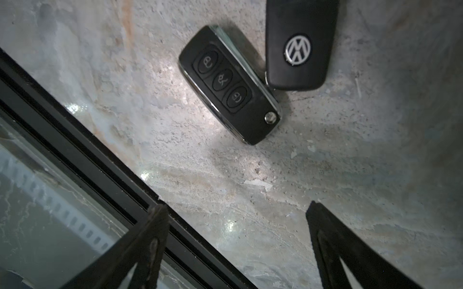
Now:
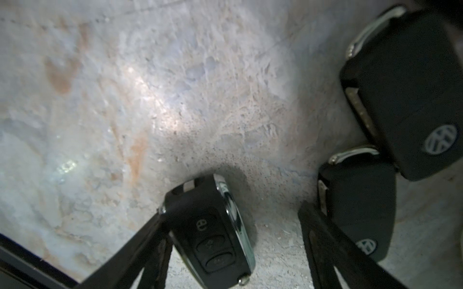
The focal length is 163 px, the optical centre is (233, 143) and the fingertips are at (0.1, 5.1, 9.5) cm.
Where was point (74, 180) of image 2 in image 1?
[97, 52]
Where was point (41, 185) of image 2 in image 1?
[81, 63]
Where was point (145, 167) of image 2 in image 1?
[135, 28]
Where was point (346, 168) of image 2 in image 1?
out of view
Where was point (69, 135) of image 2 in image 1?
[87, 12]
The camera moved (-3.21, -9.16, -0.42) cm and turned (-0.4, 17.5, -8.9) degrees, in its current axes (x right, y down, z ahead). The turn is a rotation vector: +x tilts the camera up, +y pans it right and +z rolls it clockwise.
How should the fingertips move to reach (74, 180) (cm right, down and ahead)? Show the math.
Same point in image 1: (97, 52)
Lens distortion: small
Without the rotation = (97, 52) rotated by (0.4, -17.5, 8.9) degrees = (4, -19)
Disparity in y = -19 - 180 = -199 px
Pixels from centre = -19 - 143 = -162 px
Depth = (focal length * move down - pixels from centre * move ahead) / disparity = (163 * (-9.16) - (-162) * (-0.42)) / (-199) = (-1493.08 - 68.04) / (-199) = -1561.12 / (-199) = 7.8 cm
Right of the camera = (x - centre x) * depth / focal length = (74 - 233) * 7.8 / 163 = -7.6 cm
Down from the camera = (y - centre y) * depth / focal length = (180 - 143) * 7.8 / 163 = 1.8 cm
From the fingertips = (right, down, depth) - fingertips = (-7.6, 1.8, 7.8) - (0.1, 5.1, 9.5) = (-7.7, -3.3, -1.7) cm
If I closed now, would that point be between the fingertips? no
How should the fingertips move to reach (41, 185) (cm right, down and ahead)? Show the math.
Same point in image 1: (81, 63)
Lens distortion: small
Without the rotation = (81, 63) rotated by (0.4, -17.5, 8.9) degrees = (-30, -14)
Disparity in y = -14 - 185 = -199 px
Pixels from centre = -14 - 143 = -157 px
Depth = (focal length * move down - pixels from centre * move ahead) / disparity = (163 * (-9.16) - (-157) * (-0.42)) / (-199) = (-1493.08 - 65.94) / (-199) = -1559.02 / (-199) = 7.8 cm
Right of the camera = (x - centre x) * depth / focal length = (41 - 233) * 7.8 / 163 = -9.2 cm
Down from the camera = (y - centre y) * depth / focal length = (185 - 143) * 7.8 / 163 = 2.0 cm
From the fingertips = (right, down, depth) - fingertips = (-9.2, 2.0, 7.8) - (0.1, 5.1, 9.5) = (-9.3, -3.1, -1.7) cm
If I closed now, would that point be between the fingertips? no
